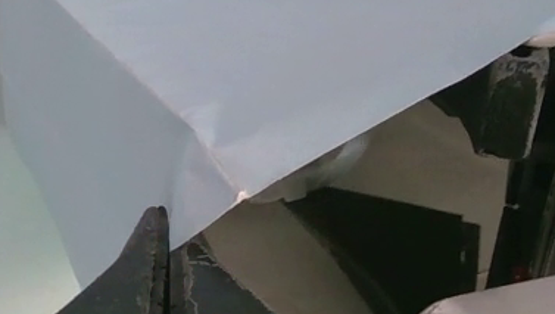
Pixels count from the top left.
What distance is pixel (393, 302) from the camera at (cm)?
21.1

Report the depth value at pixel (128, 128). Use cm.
15.9

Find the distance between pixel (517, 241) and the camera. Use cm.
18.1

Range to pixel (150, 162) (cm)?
14.8

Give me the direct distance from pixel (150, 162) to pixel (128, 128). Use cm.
1.6

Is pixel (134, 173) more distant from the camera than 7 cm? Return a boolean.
true

